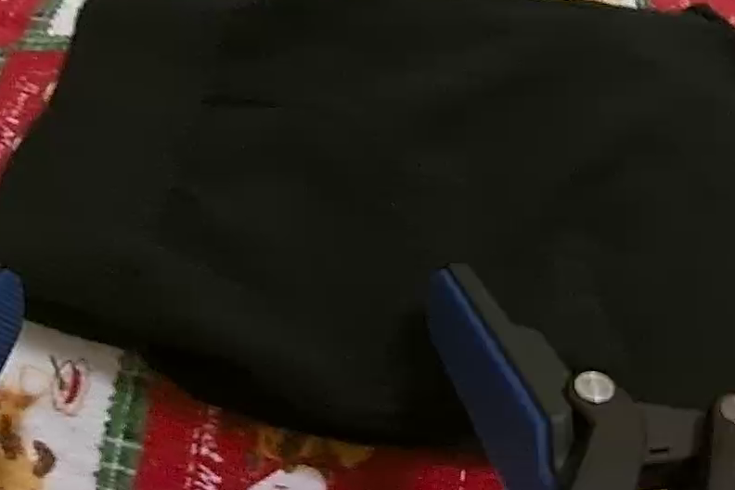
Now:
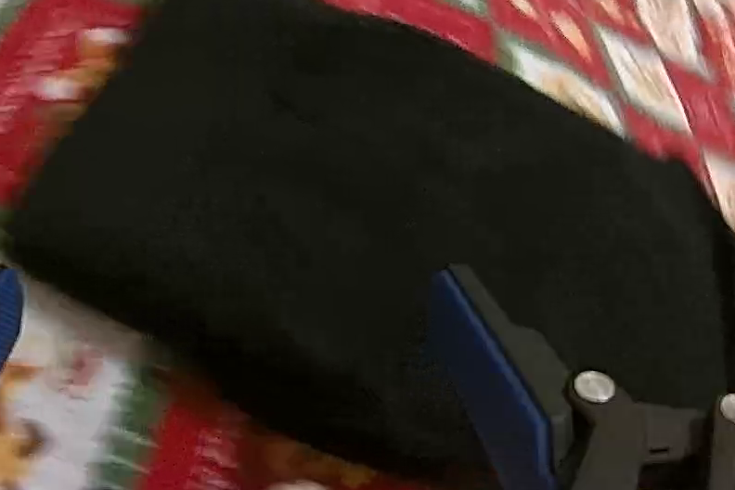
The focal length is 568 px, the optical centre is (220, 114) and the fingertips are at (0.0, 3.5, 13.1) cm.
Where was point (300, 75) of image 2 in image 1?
[236, 64]
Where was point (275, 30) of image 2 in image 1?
[204, 29]
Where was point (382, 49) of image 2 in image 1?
[325, 9]
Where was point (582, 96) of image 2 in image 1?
out of view
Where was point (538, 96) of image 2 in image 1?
[518, 0]
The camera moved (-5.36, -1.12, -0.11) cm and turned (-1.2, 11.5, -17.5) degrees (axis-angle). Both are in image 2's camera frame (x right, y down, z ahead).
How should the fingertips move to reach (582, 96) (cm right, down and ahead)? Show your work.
Match in image 1: out of view, so can't triangulate
Depth by eye ≈ 25.0 cm
Right of the camera ≈ 18.7 cm
Down from the camera ≈ -0.9 cm
Offset = (right, down, depth) - fingertips = (18.7, -0.9, 25.0) - (0.0, 3.5, 13.1) = (18.7, -4.4, 11.9) cm
Would the fingertips close on that exact spot? no
